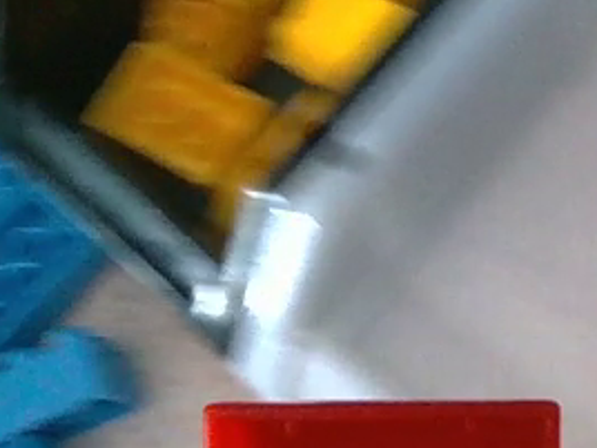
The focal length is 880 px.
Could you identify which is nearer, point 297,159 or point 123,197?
point 297,159

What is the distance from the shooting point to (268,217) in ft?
0.68

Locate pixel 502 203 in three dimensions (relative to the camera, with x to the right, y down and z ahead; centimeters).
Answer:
(6.4, -0.6, 26.9)

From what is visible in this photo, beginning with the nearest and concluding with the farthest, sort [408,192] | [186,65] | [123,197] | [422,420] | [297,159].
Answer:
[422,420]
[297,159]
[408,192]
[123,197]
[186,65]

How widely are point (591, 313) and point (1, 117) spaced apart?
0.19 m

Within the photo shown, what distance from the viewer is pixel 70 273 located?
0.27m

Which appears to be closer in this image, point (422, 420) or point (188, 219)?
point (422, 420)

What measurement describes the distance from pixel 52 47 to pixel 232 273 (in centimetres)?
9.9

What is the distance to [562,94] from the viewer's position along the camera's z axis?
273 mm

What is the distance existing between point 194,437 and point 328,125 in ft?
0.38

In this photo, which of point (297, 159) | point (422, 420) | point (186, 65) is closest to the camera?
point (422, 420)

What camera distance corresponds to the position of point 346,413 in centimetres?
7.0

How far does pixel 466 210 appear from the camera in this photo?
0.891ft

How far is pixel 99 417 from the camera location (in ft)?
0.88

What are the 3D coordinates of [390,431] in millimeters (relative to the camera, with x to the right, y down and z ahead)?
(7, 17, 69)

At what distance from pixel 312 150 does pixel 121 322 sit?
114 millimetres

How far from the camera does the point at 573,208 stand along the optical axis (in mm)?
263

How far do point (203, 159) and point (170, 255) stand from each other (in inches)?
1.52

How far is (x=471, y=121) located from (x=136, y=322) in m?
0.13

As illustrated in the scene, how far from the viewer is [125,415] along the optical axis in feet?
0.91

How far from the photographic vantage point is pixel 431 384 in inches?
10.12

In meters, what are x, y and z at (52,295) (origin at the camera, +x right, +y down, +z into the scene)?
(-0.074, 0.022, 0.273)

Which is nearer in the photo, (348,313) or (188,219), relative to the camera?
(188,219)
